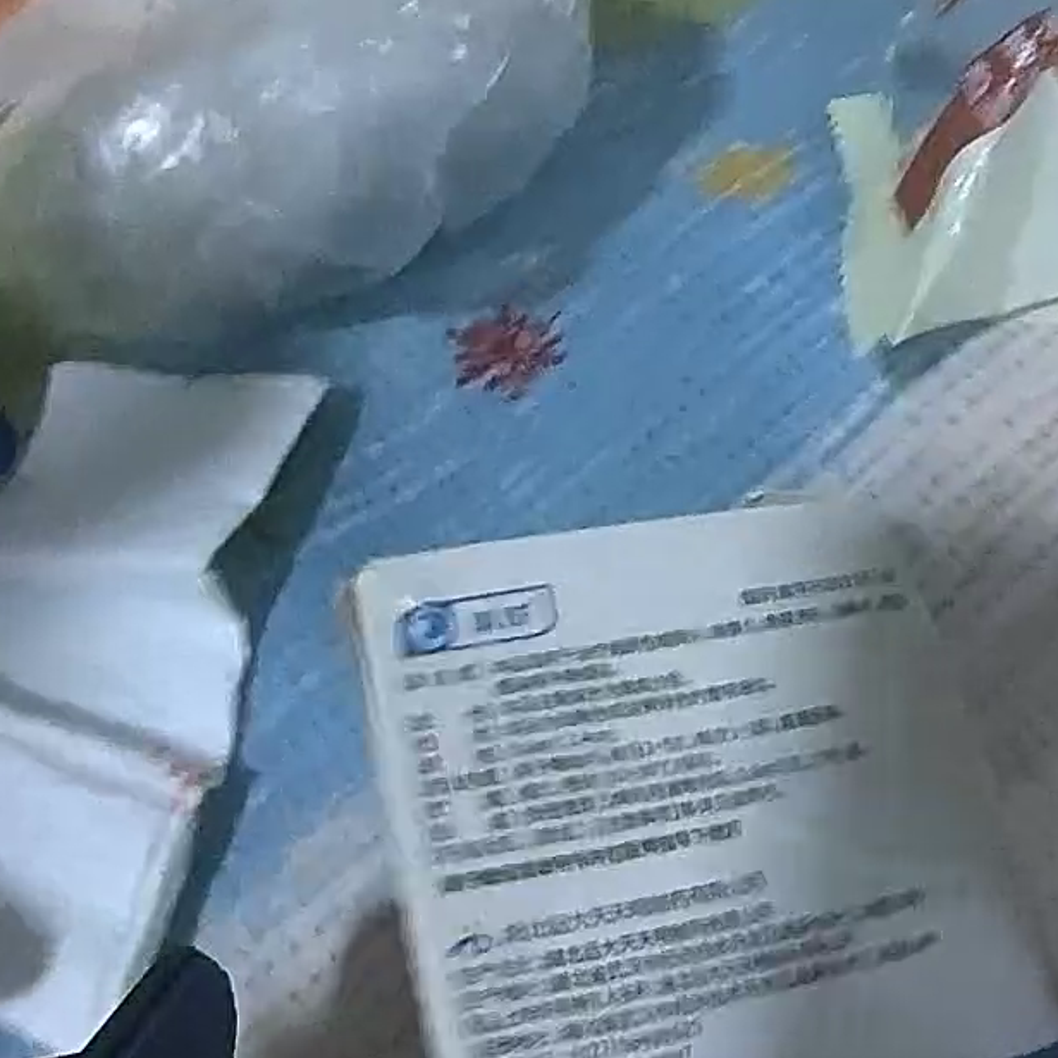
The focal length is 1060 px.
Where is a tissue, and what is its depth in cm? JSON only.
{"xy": [81, 695], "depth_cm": 14.5}
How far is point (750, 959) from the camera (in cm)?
11.1
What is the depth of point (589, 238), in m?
0.190
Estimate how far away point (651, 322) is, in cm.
17.9
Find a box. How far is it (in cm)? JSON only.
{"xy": [718, 900], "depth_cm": 11.4}
